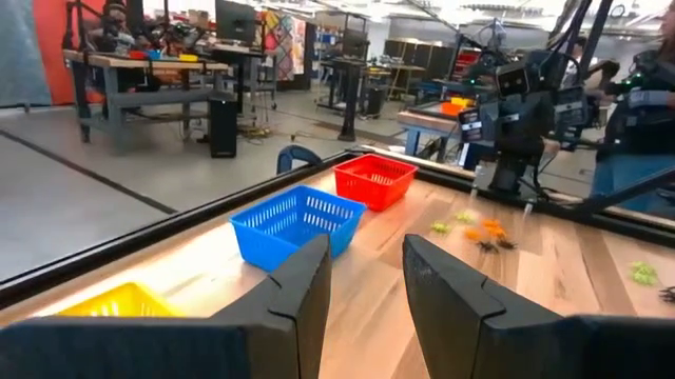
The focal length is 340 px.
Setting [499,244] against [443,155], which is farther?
[443,155]

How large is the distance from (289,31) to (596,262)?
6.089m

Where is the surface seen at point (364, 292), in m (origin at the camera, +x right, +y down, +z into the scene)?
(0.028, 0.113, 0.387)

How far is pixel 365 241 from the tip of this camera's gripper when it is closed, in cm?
38.9

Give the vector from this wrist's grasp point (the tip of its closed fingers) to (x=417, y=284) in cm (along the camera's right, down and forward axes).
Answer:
(1.0, 0.6, -1.9)

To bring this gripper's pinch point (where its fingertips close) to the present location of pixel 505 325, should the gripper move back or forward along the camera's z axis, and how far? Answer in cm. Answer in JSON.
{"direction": "back", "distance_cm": 5.4}

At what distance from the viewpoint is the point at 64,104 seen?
4.259m

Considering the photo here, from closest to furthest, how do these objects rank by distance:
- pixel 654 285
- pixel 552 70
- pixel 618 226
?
1. pixel 654 285
2. pixel 552 70
3. pixel 618 226

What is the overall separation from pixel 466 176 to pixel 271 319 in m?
0.804

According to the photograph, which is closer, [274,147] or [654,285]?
[654,285]

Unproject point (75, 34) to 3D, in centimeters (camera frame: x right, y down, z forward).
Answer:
(-249.9, -149.7, 319.7)

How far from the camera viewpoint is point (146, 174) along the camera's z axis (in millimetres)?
2823

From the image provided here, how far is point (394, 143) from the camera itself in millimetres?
4672

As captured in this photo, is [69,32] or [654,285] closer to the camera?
[654,285]

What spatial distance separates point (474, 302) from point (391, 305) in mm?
325

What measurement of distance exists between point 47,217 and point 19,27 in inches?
120.94

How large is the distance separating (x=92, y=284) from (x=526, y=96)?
0.631m

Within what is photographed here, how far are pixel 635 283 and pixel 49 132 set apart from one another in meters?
4.641

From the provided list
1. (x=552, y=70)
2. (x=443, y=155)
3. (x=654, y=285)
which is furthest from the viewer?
(x=443, y=155)

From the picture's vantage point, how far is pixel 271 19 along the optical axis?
217.72 inches

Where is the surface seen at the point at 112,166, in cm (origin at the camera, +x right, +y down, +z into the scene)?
(-192.7, -21.5, 287.3)

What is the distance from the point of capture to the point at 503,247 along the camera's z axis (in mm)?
528

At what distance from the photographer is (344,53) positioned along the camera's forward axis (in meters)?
5.449

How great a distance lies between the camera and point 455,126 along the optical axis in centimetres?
172.5

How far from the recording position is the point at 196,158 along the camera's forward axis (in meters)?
3.339

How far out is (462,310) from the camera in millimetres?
67

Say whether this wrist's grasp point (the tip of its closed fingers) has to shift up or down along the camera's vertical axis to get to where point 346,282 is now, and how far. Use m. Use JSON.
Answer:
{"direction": "down", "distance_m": 0.087}
